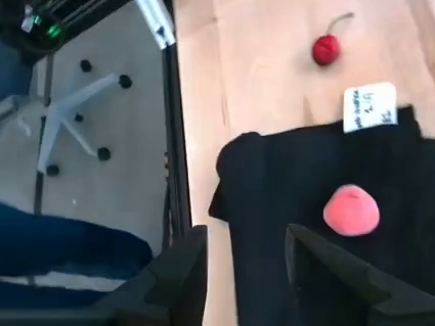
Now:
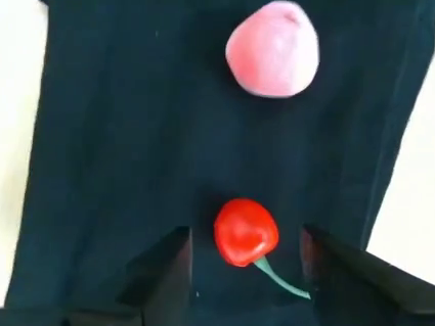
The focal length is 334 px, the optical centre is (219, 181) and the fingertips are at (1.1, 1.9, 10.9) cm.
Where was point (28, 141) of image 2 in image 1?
[233, 301]
